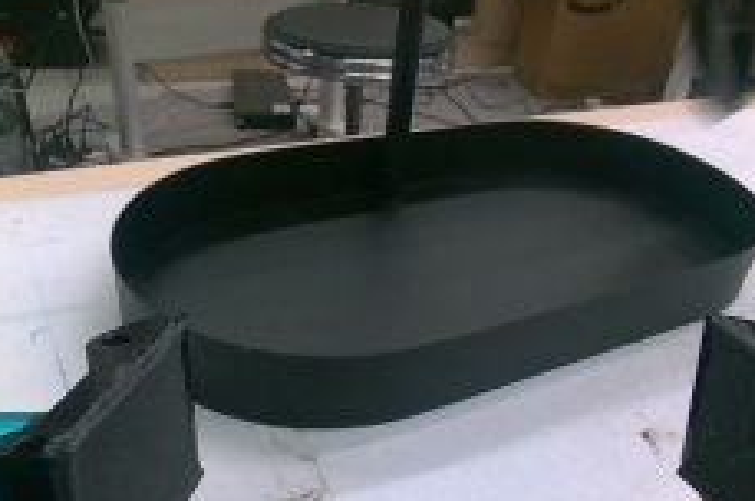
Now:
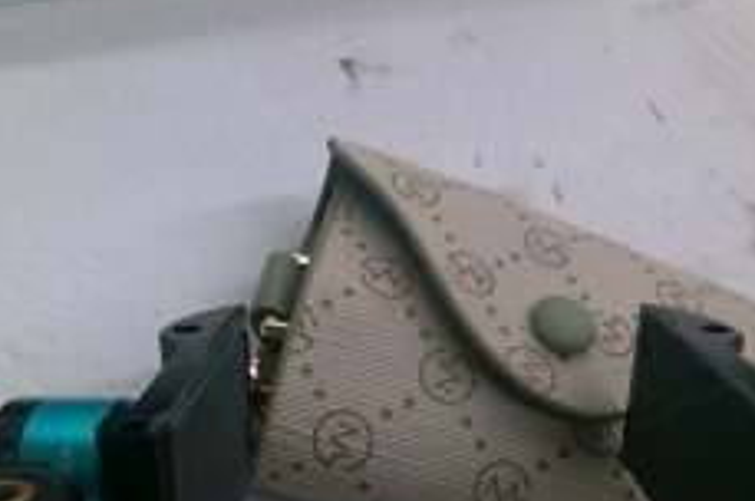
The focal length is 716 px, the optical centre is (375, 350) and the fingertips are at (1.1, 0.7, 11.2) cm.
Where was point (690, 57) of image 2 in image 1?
out of view
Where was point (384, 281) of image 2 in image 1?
out of view
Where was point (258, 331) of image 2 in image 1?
out of view
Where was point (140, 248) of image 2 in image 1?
out of view
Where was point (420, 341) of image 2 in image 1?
out of view
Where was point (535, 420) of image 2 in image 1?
out of view
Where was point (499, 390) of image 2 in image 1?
out of view
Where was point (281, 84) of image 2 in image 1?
[608, 456]
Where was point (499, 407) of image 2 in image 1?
out of view
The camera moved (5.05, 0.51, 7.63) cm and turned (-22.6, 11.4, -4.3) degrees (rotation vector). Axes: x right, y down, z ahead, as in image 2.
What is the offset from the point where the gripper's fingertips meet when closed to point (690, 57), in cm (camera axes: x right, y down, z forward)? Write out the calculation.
Same point in image 1: out of view, so can't triangulate
Estimated depth ≈ 22.0 cm
Right of the camera ≈ 9.8 cm
Down from the camera ≈ -9.1 cm
Offset = (right, down, depth) − fingertips = (9.8, -9.1, 22.0) − (1.1, 0.7, 11.2) = (8.7, -9.8, 10.8) cm
Would the fingertips close on that exact spot? no
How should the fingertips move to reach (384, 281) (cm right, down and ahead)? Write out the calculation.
Same point in image 1: out of view, so can't triangulate
Estimated depth ≈ 12.1 cm
Right of the camera = (x − centre x) × depth / focal length = (384 − 375) × 12.1 / 716 = 0.2 cm
Down from the camera = (y − centre y) × depth / focal length = (281 − 350) × 12.1 / 716 = -1.2 cm
Offset = (right, down, depth) − fingertips = (0.2, -1.2, 12.1) − (1.1, 0.7, 11.2) = (-0.9, -1.9, 0.9) cm
Would the fingertips close on that exact spot? maybe
